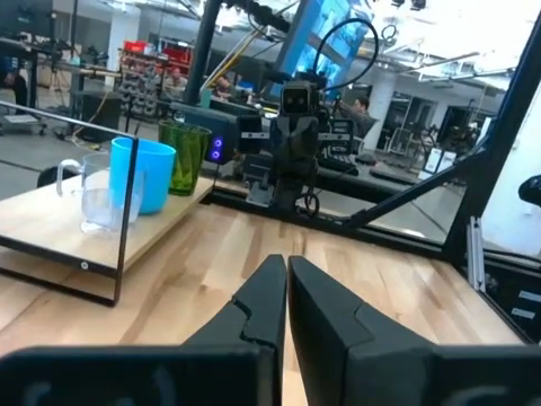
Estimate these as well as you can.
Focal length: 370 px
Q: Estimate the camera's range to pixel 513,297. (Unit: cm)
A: Roughly 85 cm
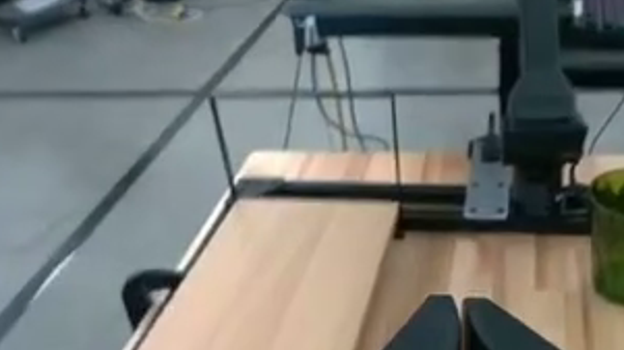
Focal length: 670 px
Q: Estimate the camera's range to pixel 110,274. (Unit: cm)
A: Roughly 234 cm
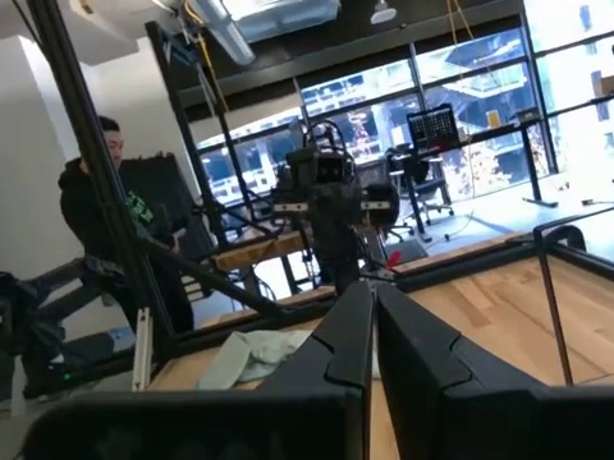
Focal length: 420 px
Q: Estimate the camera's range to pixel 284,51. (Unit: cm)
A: Roughly 429 cm
